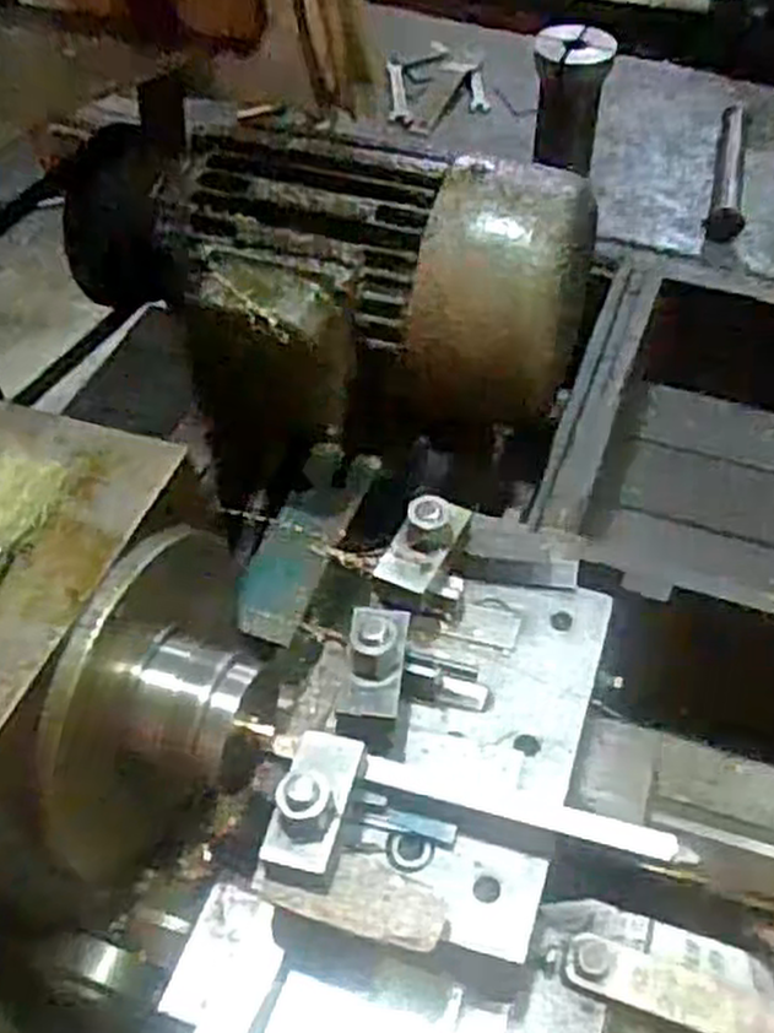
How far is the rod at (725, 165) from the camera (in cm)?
81.9
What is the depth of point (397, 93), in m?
0.924
